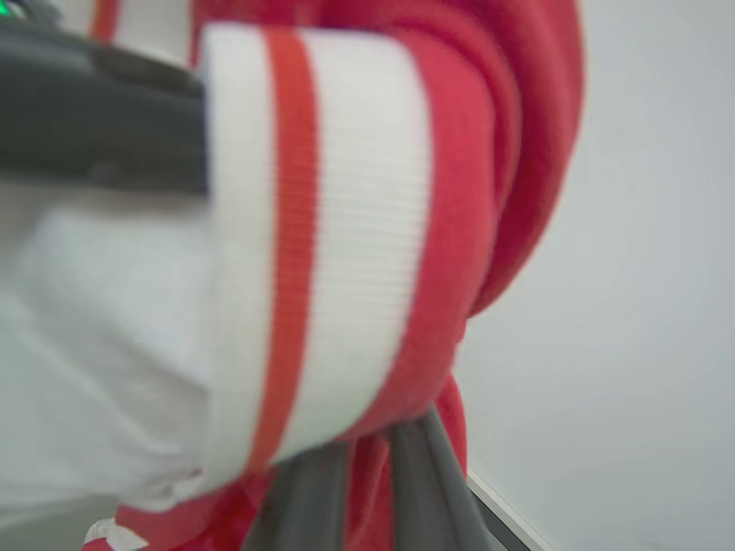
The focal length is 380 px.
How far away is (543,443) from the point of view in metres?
0.54

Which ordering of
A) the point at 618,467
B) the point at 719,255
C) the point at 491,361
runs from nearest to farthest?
the point at 719,255, the point at 618,467, the point at 491,361

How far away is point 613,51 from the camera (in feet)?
1.37

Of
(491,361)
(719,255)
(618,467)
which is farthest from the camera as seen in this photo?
(491,361)

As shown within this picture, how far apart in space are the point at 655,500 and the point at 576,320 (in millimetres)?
250

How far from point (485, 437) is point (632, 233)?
391mm

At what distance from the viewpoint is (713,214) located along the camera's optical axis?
0.37m

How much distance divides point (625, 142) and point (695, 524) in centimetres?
46.4

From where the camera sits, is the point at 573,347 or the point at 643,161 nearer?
the point at 643,161

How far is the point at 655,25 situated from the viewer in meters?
0.39

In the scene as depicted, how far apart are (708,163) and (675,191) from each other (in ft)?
0.12

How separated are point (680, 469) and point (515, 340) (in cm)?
24.9

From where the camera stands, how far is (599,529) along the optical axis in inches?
19.12

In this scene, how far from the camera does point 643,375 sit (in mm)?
430

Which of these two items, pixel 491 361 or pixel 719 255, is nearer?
pixel 719 255

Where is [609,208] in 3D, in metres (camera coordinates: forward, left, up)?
(0.440, -0.286, 0.080)

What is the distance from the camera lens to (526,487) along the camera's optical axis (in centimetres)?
56.5

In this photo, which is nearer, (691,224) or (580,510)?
(691,224)

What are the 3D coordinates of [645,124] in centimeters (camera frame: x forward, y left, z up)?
(40.5, -30.2, 16.6)

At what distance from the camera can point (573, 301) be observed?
1.578 feet

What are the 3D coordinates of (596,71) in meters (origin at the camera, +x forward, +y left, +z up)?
(0.434, -0.262, 0.236)

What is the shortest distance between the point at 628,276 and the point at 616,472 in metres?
0.27

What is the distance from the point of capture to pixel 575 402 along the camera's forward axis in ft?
1.62
